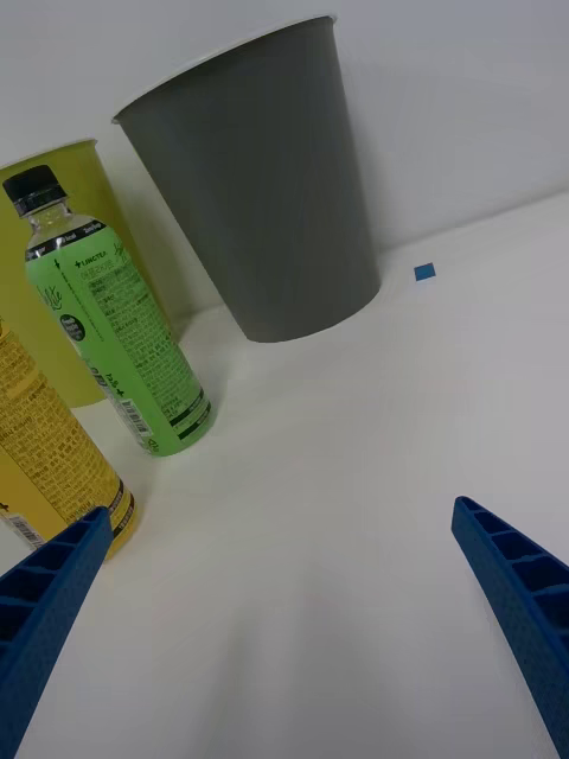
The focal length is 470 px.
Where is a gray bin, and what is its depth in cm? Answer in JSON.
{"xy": [268, 190], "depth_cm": 37.0}
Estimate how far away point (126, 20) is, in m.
0.46
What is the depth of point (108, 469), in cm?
28.2
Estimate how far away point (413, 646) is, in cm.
17.2
